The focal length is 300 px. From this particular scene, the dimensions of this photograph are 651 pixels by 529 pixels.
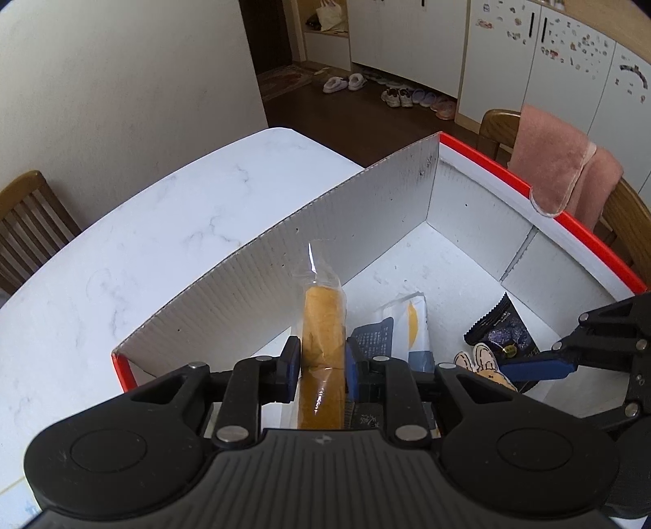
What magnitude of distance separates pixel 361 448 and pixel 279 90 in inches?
103.89

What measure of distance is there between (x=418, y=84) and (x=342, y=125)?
73.9 cm

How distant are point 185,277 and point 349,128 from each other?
5.699 ft

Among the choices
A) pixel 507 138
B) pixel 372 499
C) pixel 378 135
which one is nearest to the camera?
pixel 372 499

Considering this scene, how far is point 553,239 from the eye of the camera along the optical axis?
0.174 m

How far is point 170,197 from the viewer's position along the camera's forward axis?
373 millimetres

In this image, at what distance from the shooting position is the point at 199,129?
1.010 metres

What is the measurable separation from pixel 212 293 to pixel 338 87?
238.6 cm

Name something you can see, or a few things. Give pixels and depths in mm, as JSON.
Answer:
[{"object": "pink towel", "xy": [558, 163], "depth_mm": 362}, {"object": "wrapped yellow cake slice", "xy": [324, 326], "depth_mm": 145}, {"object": "white marble table", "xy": [143, 228], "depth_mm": 346}]

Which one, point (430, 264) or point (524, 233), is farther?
point (430, 264)

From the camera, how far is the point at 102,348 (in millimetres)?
257

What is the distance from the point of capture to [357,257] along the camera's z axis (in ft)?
0.838

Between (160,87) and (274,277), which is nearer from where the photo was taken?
(274,277)

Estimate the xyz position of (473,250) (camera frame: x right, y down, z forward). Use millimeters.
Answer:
(143, -20, 264)

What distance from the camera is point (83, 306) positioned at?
0.290m

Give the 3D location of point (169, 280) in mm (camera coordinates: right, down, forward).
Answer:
(-163, 10, 297)

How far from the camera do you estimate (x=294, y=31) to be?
7.160ft

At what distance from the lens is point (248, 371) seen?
0.091 metres
